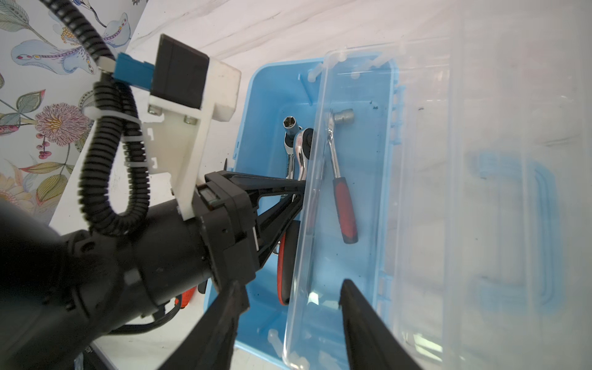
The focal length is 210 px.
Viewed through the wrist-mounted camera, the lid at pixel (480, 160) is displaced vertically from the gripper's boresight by 0.6 cm up.
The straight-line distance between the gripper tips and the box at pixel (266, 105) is 22.2 cm.
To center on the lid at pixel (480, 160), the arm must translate right.
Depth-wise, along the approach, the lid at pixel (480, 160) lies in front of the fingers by 12.7 cm.
